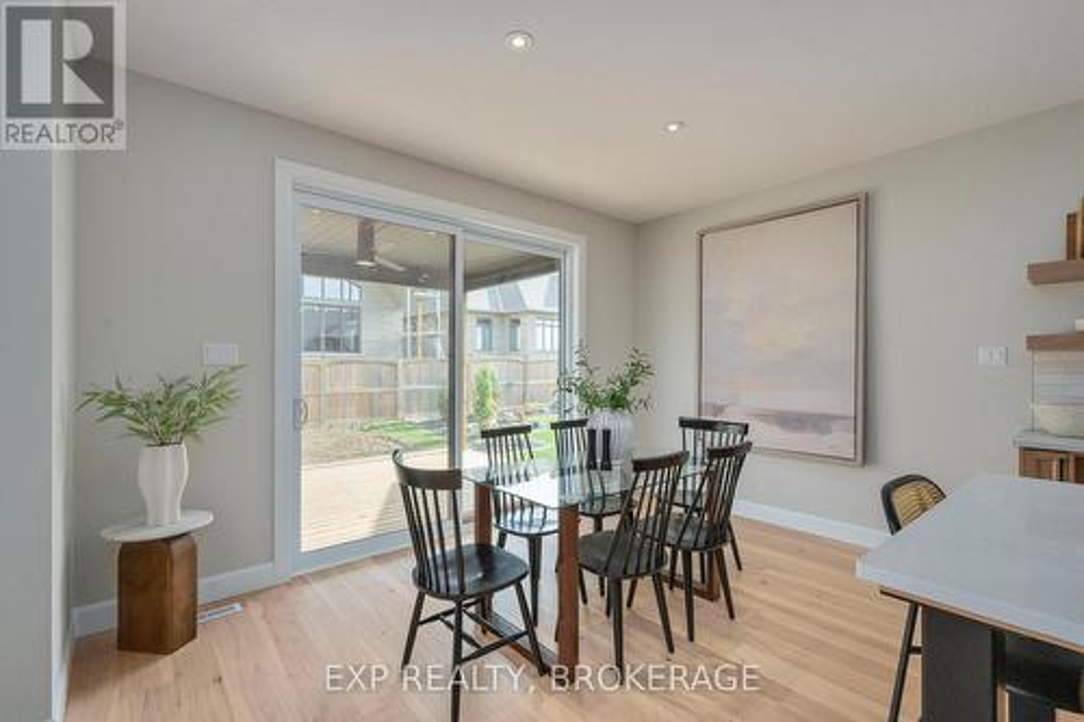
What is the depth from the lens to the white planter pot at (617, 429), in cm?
281.4
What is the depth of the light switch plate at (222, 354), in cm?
273.8
